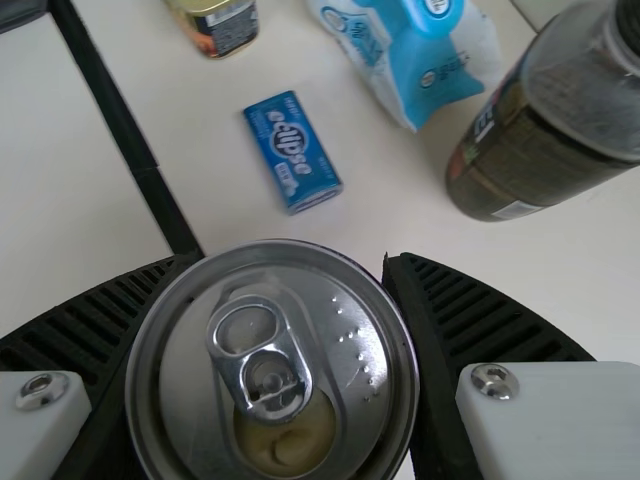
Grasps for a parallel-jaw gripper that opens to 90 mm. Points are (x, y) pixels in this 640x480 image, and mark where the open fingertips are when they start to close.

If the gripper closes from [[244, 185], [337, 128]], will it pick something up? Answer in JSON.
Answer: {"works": true}

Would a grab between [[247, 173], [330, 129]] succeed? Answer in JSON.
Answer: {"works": true}

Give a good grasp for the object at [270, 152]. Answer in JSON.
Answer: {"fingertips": [[251, 172], [331, 138]]}

